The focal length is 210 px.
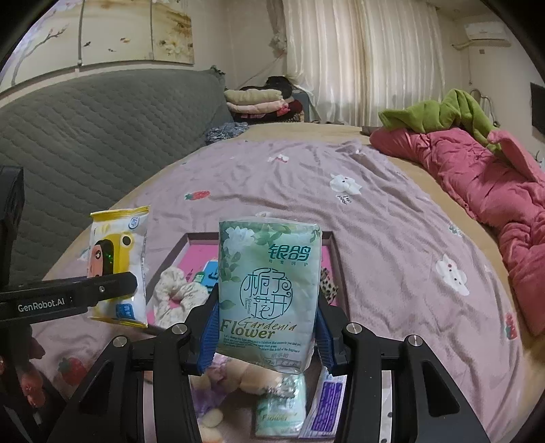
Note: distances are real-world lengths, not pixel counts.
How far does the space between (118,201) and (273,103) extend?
150.7 centimetres

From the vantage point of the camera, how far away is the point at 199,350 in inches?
2.66

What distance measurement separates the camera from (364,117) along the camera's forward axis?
217.5 cm

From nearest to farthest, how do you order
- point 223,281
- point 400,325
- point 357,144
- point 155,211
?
point 223,281
point 400,325
point 155,211
point 357,144

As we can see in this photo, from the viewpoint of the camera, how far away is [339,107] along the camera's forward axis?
7.292ft

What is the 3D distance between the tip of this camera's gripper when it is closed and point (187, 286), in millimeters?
215

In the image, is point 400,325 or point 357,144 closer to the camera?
point 400,325

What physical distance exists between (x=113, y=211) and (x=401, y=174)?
75.8cm

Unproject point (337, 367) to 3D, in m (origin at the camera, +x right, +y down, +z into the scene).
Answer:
(0.025, 0.048, 0.062)

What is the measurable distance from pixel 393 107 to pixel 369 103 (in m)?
0.354

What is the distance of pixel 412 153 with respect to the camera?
2.406 feet

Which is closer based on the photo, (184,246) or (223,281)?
(223,281)

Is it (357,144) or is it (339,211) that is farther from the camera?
(357,144)

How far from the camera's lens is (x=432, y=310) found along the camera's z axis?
23.6 centimetres

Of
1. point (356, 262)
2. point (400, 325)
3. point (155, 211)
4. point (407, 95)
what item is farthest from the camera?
point (407, 95)

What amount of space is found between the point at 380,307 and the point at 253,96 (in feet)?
6.103

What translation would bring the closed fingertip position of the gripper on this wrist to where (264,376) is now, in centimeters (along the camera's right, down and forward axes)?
(-0.5, 9.6, 3.4)

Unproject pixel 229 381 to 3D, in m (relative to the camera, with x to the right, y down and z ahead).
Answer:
(-0.040, 0.147, 0.169)

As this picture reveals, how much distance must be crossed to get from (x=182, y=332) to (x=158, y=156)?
1.017 m

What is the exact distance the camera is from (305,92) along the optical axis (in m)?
2.156

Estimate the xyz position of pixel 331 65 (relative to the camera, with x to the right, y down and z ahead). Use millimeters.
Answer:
(768, -2040, 1874)

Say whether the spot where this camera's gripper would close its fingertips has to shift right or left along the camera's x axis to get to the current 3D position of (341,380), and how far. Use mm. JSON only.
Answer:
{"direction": "right", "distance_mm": 70}

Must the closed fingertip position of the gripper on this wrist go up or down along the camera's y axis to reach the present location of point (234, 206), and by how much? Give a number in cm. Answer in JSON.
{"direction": "up", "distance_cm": 10.5}

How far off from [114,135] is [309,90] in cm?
239.2

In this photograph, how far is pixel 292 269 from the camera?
9.3cm

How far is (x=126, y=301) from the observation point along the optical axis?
140mm

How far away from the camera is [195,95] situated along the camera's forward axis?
1120 mm
